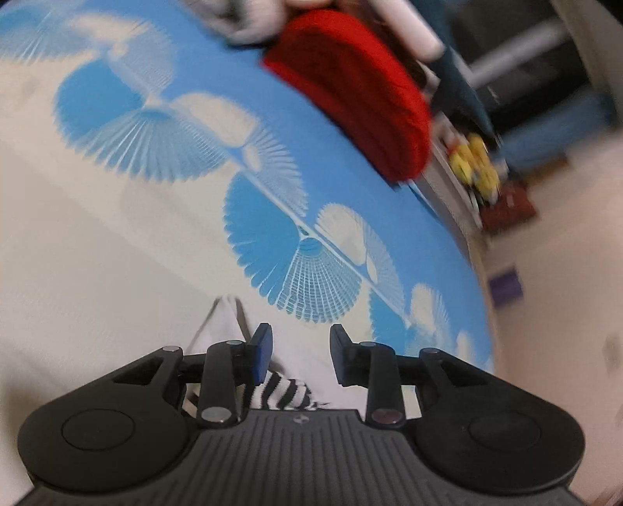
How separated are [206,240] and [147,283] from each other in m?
0.09

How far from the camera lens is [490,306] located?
1.22m

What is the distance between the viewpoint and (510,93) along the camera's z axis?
155.0cm

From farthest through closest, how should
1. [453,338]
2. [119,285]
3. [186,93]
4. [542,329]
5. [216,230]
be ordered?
[542,329], [453,338], [186,93], [216,230], [119,285]

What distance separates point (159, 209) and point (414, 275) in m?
0.63

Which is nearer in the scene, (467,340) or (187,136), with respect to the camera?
(187,136)

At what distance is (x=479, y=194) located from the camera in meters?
1.46

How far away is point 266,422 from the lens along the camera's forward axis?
0.06 m

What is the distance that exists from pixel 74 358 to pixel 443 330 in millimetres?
811

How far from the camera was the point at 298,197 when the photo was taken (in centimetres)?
49.1

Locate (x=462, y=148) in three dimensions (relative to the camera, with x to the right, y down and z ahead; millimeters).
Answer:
(899, -626, 1363)

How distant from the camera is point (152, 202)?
29.0cm

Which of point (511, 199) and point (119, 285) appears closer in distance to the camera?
point (119, 285)

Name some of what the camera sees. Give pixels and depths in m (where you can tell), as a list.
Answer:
- bed cover [97, 241]: 0.230 m
- red folded knit [351, 86]: 0.636 m
- black-and-white striped garment [284, 393]

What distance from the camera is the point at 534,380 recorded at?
1.09 m

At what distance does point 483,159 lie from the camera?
4.452ft

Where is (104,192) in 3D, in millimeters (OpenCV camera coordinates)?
(-213, -71, 249)

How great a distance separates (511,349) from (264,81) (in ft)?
5.79
